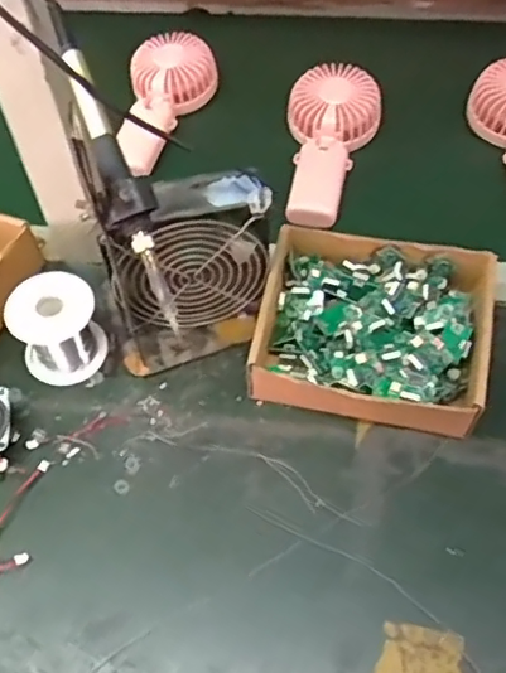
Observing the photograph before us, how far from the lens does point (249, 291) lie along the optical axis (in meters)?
0.55

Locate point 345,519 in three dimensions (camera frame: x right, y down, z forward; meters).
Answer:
(0.062, 0.125, 0.483)

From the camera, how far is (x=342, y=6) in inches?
30.55

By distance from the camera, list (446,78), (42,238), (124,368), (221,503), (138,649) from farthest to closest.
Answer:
1. (446,78)
2. (42,238)
3. (124,368)
4. (221,503)
5. (138,649)

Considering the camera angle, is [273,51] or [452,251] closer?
[452,251]

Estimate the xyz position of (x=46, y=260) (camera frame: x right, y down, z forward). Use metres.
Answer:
(-0.181, -0.067, 0.609)

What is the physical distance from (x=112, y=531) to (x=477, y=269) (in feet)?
1.08

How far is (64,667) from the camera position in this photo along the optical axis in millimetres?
442

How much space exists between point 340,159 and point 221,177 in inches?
7.62

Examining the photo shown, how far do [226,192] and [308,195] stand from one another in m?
0.14

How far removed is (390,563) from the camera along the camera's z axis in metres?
0.47

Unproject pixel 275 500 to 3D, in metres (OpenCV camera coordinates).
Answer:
(0.016, 0.115, 0.495)

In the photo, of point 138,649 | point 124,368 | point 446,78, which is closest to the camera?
point 138,649

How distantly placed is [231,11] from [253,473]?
565 mm

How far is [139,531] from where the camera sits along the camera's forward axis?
0.48 meters

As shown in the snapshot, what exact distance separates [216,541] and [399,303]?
0.22 metres

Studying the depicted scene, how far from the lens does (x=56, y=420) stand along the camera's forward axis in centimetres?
53.3

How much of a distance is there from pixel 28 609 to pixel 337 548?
20.8 cm

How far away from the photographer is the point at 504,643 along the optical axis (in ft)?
1.45

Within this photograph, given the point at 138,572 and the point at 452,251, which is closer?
the point at 138,572

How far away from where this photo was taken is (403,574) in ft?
1.52

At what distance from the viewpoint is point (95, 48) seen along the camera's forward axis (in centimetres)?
79.9

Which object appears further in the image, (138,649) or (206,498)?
(206,498)
